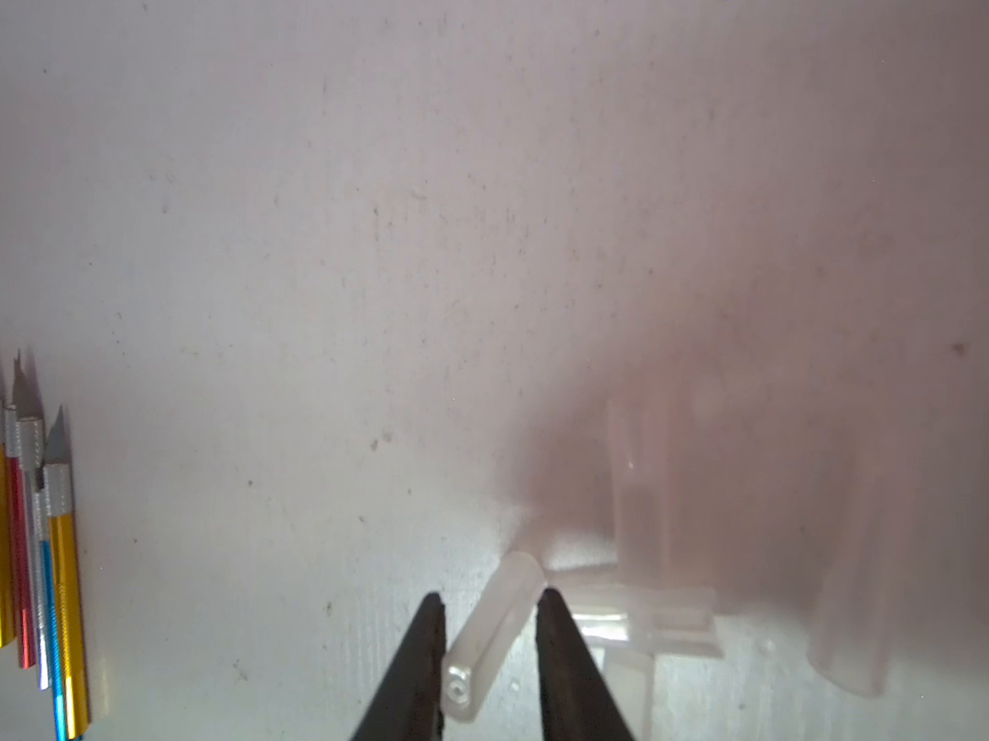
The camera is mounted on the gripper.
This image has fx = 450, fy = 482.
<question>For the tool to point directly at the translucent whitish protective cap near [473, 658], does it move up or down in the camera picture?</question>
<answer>down</answer>
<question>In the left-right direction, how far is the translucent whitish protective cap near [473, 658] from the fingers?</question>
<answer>left 0.5 cm</answer>
